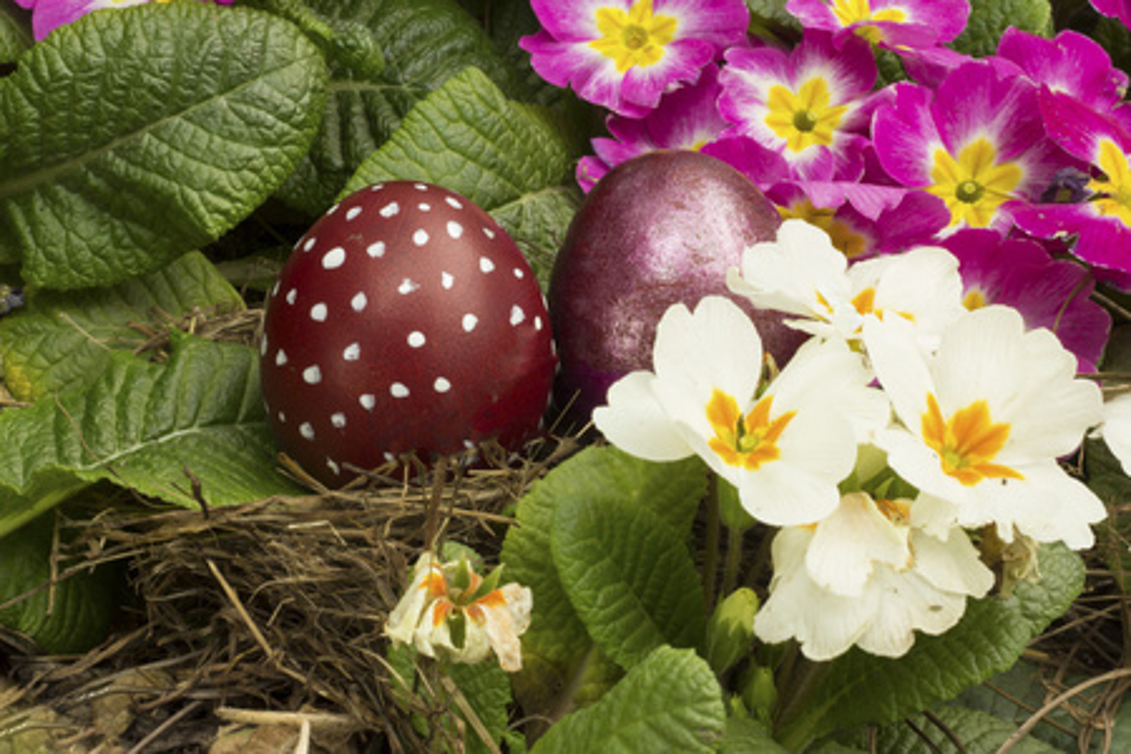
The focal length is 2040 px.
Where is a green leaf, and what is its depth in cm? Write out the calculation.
Position in the image: (534, 566)
Endpoints: (526, 712), (627, 456)
Size in pixels = sqrt((627 - 526)^2 + (712 - 456)^2) = 275 px
Actual size: about 4.2 cm
Depth = focal length * actual size / size in pixels = 2040 * 4.2 / 275 = 31.2 cm
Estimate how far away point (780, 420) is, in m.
0.27
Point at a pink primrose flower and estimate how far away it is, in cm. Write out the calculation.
Position in the image: (968, 142)
Endpoints: (873, 119), (1066, 164)
Size in pixels = sqrt((1066 - 873)^2 + (164 - 119)^2) = 198 px
Actual size: about 3.6 cm
Depth = focal length * actual size / size in pixels = 2040 * 3.6 / 198 = 37.1 cm
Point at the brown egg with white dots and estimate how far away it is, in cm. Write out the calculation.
Position in the image: (403, 335)
Endpoints: (272, 426), (519, 252)
Size in pixels = sqrt((519 - 272)^2 + (426 - 252)^2) = 302 px
Actual size: about 4.8 cm
Depth = focal length * actual size / size in pixels = 2040 * 4.8 / 302 = 32.4 cm
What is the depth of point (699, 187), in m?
0.34
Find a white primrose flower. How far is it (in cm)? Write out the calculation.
Position in the image: (745, 418)
Endpoints: (627, 375), (863, 441)
Size in pixels = sqrt((863 - 627)^2 + (441 - 375)^2) = 245 px
Actual size: about 3.3 cm
Depth = focal length * actual size / size in pixels = 2040 * 3.3 / 245 = 27.5 cm
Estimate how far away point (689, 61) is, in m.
0.38
